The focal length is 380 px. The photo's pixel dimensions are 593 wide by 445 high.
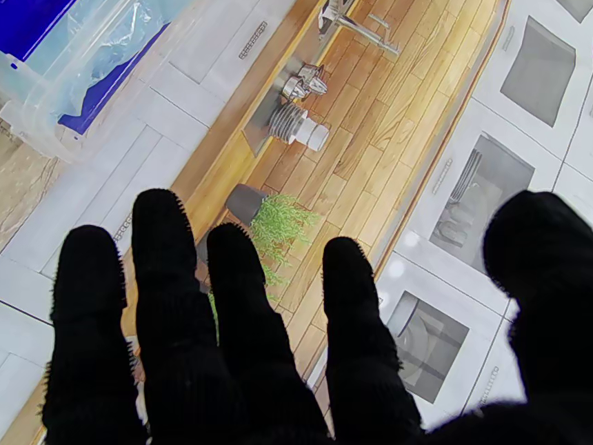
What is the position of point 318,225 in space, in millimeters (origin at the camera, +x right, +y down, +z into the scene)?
(32, 4, 579)

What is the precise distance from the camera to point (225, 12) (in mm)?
599

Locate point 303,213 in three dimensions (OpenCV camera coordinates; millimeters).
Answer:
(10, -13, 576)

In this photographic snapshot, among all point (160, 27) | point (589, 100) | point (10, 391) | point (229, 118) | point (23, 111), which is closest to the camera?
point (23, 111)

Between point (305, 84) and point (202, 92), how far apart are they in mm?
169

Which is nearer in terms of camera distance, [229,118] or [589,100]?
[229,118]

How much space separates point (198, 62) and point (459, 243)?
1.650ft

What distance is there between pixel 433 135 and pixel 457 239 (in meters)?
0.176

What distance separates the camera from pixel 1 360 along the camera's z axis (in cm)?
44.2

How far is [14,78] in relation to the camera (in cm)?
19.4

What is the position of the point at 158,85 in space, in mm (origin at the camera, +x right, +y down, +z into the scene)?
(-205, -202, 549)

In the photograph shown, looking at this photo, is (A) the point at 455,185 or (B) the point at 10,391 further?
(A) the point at 455,185

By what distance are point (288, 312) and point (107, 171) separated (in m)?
0.325

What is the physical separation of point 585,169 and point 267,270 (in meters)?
0.612

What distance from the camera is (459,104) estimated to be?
0.666 metres

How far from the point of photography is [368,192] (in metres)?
0.608

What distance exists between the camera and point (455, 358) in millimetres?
588

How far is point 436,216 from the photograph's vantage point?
0.625 metres

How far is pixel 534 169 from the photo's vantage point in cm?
68.5

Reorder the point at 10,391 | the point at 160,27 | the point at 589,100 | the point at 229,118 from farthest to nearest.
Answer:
the point at 589,100
the point at 229,118
the point at 10,391
the point at 160,27

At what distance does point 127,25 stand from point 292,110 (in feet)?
1.135

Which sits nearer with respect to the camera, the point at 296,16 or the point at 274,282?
the point at 274,282

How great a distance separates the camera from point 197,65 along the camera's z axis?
574 millimetres
